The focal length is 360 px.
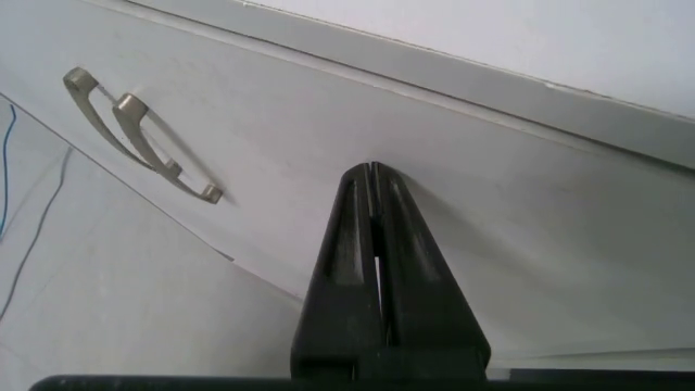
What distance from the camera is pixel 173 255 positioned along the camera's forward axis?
967 millimetres

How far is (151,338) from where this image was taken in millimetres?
911

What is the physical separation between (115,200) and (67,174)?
235 mm

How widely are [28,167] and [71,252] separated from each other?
0.405 m

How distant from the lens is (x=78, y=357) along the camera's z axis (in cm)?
91.9

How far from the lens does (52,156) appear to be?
1191mm

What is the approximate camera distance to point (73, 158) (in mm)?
1171

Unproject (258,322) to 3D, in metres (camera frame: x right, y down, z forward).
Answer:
(-0.216, 0.316, 0.878)

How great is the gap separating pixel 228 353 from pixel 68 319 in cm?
47.7

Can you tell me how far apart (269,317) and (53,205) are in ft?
2.657

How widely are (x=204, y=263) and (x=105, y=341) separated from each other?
323 mm

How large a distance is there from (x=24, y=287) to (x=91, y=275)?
0.210 m

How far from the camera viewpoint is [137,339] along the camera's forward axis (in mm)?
916

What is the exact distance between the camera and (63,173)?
3.792 ft

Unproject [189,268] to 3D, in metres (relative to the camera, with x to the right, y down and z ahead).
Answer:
(-0.417, 0.198, 0.944)

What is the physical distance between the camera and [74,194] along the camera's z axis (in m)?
1.111

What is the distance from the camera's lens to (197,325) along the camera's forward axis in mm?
906

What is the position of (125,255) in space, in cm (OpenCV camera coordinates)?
(-61.9, 17.2, 99.2)
